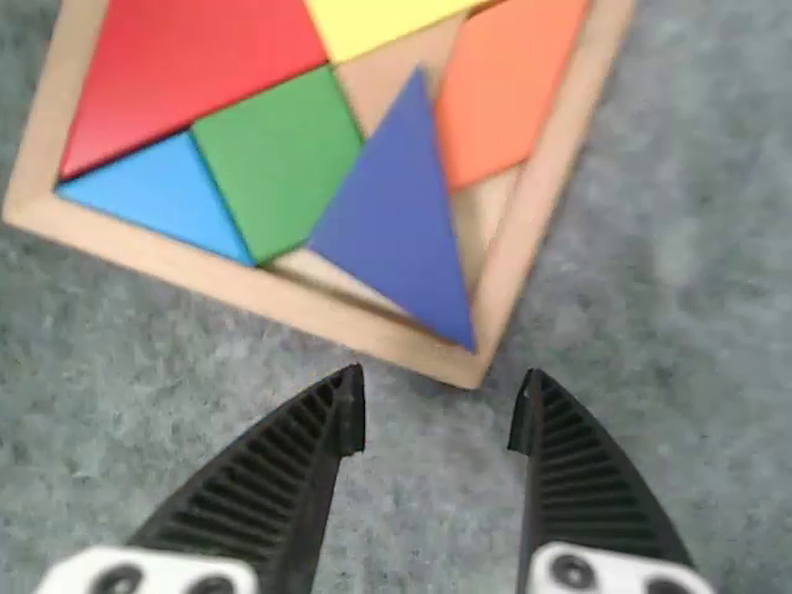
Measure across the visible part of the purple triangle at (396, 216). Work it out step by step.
Actual size ≈ 3.3 cm
Edge pixels: (312, 232), (450, 207)
Apparent size = √((450 − 312)² + (232 − 207)²) = 140 px
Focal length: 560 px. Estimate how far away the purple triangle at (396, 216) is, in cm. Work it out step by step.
Depth = focal length × actual size / apparent size = 560 × 3.3 / 140 = 13.2 cm
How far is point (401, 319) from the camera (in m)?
0.145
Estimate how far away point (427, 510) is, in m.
0.160
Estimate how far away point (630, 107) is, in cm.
14.8
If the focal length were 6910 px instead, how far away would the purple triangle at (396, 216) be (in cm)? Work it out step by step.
Depth = focal length × actual size / apparent size = 6910 × 3.3 / 140 = 162.9 cm
